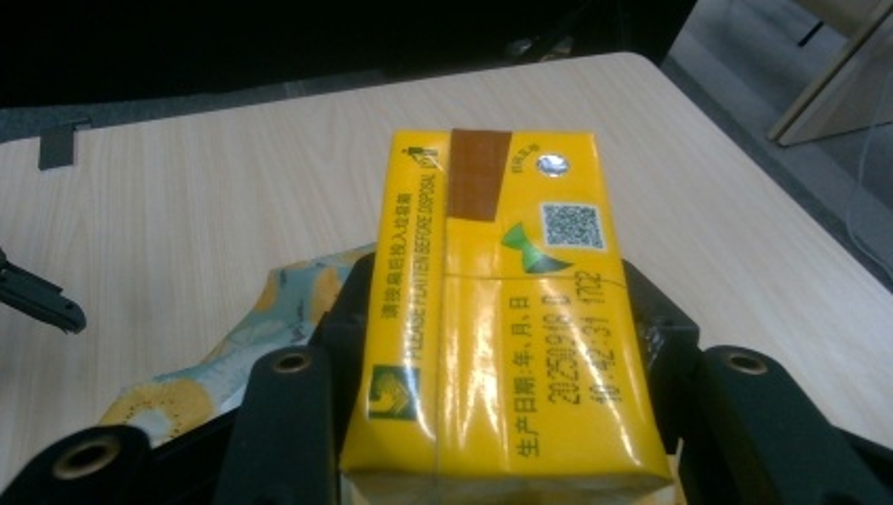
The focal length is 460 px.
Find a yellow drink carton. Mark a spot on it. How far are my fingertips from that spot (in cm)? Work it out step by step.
Where the fingertips would meet: pixel (481, 278), depth: about 11.2 cm
Yellow drink carton: pixel (504, 417), depth: about 6.4 cm
Ahead = object depth - fingertip depth = 6.4 - 11.2 = -4.8 cm
Right of the fingertips: about -0.1 cm
Down from the fingertips: about 1.7 cm
Straight-line distance = sqrt(ahead^2 + right^2 + down^2) = sqrt((-4.8)^2 + (-0.1)^2 + 1.7^2) = 5.1 cm
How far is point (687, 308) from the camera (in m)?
0.311
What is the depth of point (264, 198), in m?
0.328
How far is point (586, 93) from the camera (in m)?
0.438
